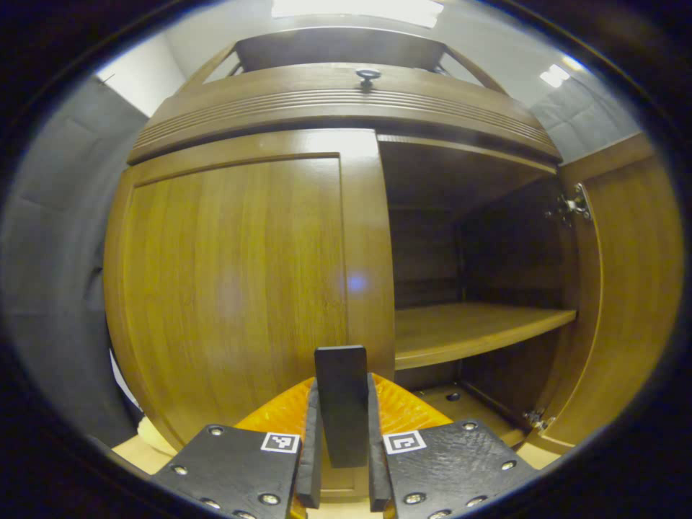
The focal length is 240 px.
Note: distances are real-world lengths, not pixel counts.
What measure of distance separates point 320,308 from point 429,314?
29.8 cm

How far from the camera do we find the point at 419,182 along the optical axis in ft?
1.077

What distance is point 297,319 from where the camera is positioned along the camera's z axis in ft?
0.538

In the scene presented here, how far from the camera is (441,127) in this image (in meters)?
0.196

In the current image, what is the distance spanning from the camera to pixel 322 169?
17.9 cm

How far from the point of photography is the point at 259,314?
0.533 feet

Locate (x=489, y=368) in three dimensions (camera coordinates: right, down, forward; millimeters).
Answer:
(343, 290, 410)

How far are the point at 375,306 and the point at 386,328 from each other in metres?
0.022

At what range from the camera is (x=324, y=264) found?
170 millimetres

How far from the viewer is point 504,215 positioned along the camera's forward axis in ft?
1.224

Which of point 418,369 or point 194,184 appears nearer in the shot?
point 194,184

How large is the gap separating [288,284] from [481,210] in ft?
1.571

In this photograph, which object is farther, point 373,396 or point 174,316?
point 174,316

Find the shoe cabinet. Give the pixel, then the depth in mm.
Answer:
(340,108), 186 mm

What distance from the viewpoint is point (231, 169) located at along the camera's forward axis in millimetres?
173

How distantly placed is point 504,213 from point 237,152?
0.461 meters

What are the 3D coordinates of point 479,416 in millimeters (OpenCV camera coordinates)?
(312, 405, 342)

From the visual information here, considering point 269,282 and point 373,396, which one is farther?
point 269,282
